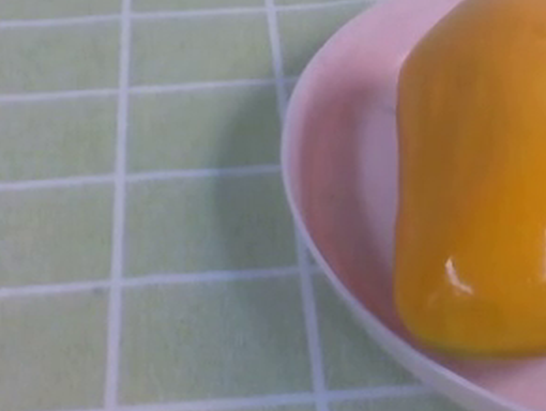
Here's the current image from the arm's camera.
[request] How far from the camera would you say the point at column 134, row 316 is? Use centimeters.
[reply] 28.1 centimeters
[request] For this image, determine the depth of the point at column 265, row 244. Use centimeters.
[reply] 29.7 centimeters
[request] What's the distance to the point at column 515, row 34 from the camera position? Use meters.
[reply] 0.254 meters
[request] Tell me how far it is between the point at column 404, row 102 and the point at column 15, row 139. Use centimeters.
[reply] 12.1 centimeters
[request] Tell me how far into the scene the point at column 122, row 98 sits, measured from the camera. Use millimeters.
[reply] 345 millimeters
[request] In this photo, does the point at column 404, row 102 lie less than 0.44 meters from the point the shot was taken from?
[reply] Yes
